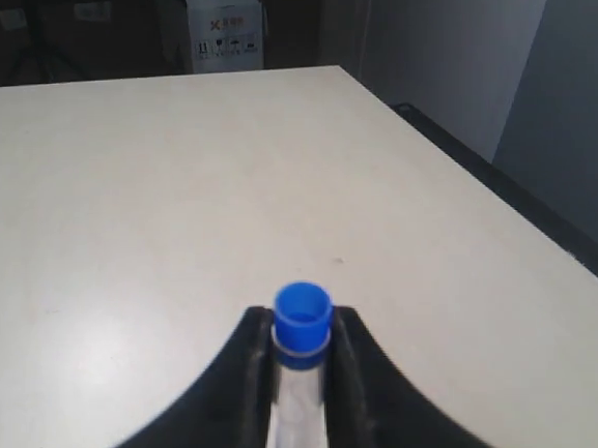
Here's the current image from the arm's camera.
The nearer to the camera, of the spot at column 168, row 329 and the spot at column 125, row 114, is the spot at column 168, row 329.
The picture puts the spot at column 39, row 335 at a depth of 331 mm.
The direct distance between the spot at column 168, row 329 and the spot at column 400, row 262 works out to 189 mm.
